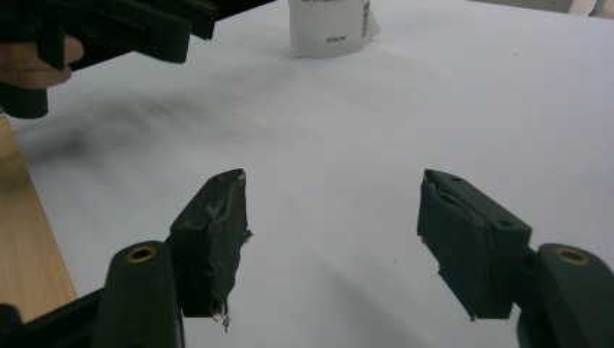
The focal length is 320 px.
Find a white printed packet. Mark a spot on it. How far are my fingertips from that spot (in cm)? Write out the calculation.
Where the fingertips would meet: at (331, 192), depth ≈ 11.2 cm
White printed packet: at (333, 25), depth ≈ 29.6 cm
Ahead = object depth − fingertip depth = 29.6 − 11.2 = 18.4 cm
Right of the fingertips ≈ 1.7 cm
Down from the fingertips ≈ -14.6 cm
Straight-line distance = √(ahead² + right² + down²) = √(18.4² + 1.7² + (-14.6)²) = 23.6 cm
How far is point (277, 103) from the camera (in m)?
0.264
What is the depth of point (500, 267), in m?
0.069
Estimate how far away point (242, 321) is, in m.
0.137
